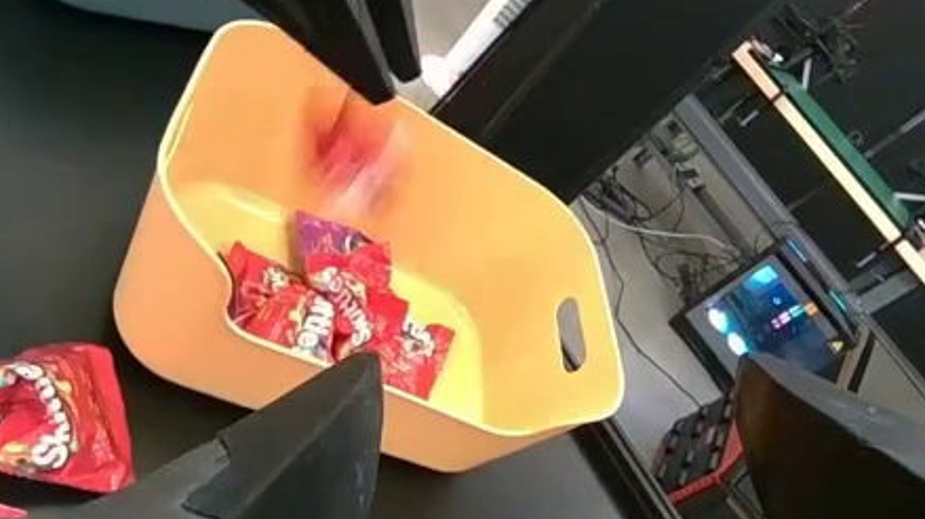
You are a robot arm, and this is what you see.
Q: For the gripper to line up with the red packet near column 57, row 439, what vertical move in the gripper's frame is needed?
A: down: 10.8 cm
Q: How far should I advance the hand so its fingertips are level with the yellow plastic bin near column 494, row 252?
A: 38.4 cm
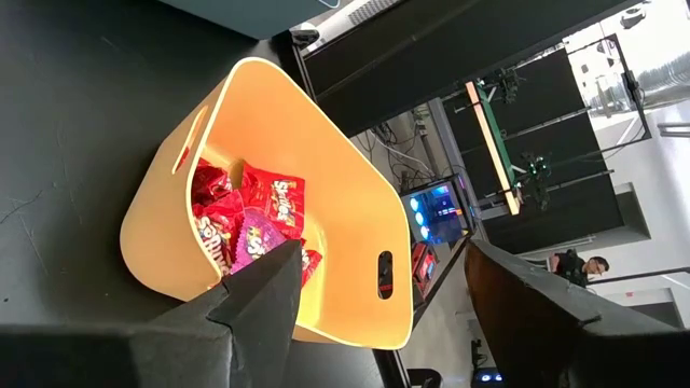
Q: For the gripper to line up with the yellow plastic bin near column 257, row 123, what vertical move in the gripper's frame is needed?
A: up: 0.2 cm
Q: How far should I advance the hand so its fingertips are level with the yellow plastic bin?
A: 24.8 cm
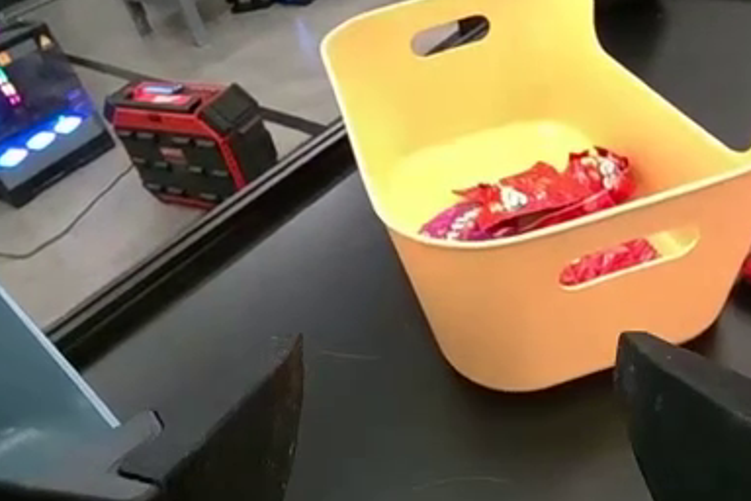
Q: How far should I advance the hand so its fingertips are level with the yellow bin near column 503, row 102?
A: 40.0 cm
